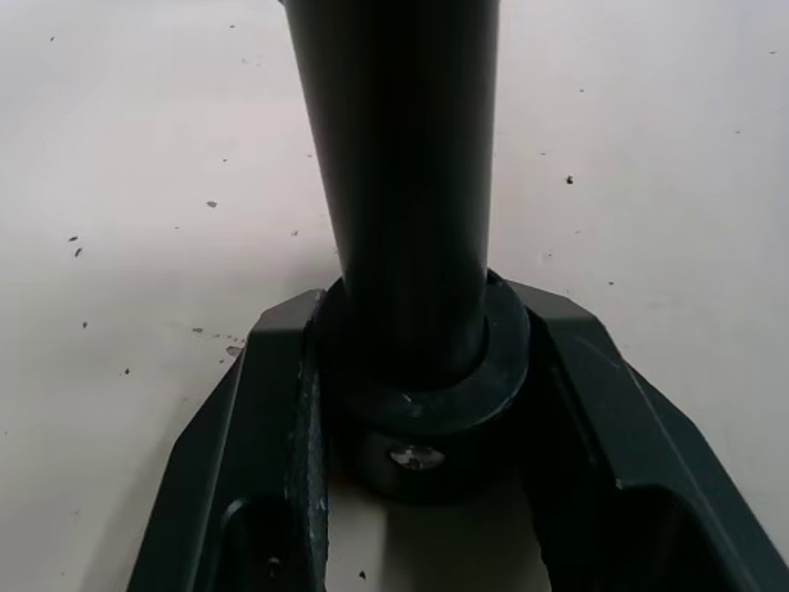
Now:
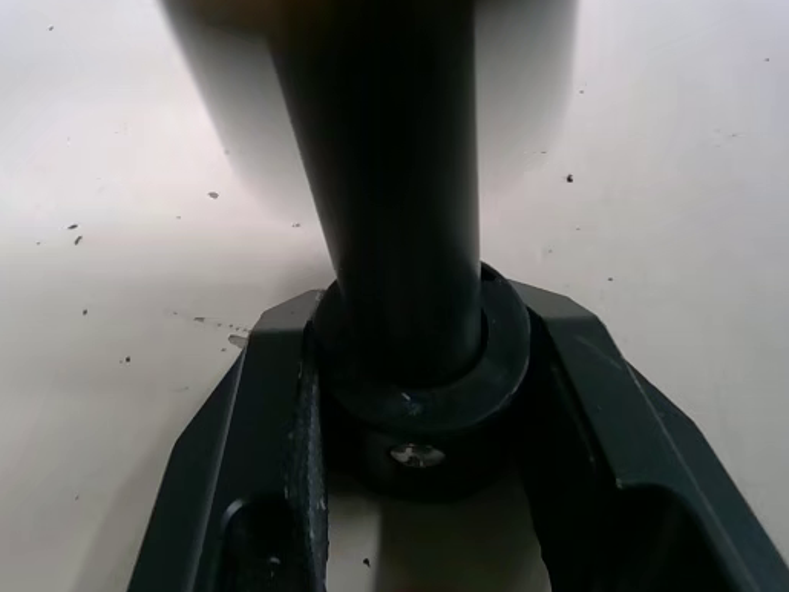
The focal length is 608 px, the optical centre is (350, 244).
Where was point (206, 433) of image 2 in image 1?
on the gripper
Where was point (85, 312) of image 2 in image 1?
[84, 324]
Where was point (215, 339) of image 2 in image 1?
[213, 350]
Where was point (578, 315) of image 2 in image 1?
on the gripper
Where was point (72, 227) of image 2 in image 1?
[73, 239]
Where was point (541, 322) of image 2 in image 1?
on the gripper
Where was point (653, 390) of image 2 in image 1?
on the gripper
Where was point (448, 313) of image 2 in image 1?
on the gripper
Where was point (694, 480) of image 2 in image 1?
on the gripper
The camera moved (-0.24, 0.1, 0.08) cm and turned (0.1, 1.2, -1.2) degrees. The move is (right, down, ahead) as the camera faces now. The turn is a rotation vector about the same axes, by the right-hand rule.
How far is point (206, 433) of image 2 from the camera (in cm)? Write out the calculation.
In image 1: it moves with the camera, so can't triangulate
Depth by eye ≈ 6.4 cm
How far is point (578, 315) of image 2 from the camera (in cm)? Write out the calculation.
In image 1: it moves with the camera, so can't triangulate
Depth by eye ≈ 7.7 cm
